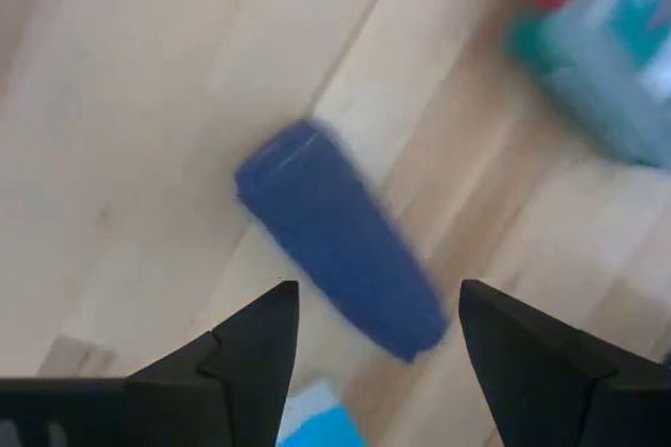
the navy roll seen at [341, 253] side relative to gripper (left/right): left
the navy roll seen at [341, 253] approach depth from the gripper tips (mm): 42
